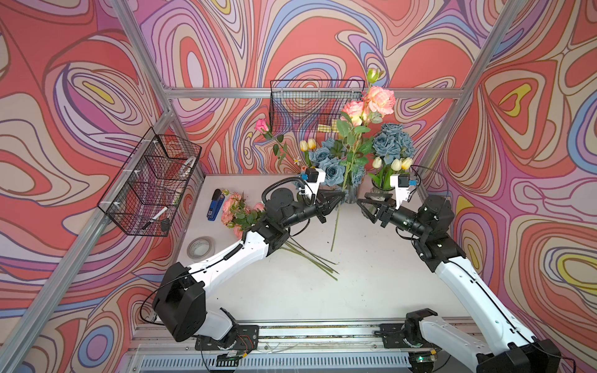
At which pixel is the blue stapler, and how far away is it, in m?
(218, 198), 1.082 m
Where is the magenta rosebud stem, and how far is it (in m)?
(261, 124), 0.834 m
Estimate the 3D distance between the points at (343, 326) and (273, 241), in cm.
45.1
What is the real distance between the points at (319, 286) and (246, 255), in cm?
45.9
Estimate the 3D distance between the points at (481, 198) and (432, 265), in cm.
49.1
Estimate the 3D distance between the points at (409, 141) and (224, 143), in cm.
82.4
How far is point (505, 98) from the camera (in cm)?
74.4
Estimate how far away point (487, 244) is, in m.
0.819
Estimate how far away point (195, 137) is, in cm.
107.2
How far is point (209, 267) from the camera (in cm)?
46.0
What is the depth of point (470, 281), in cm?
47.9
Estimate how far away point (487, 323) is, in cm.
43.1
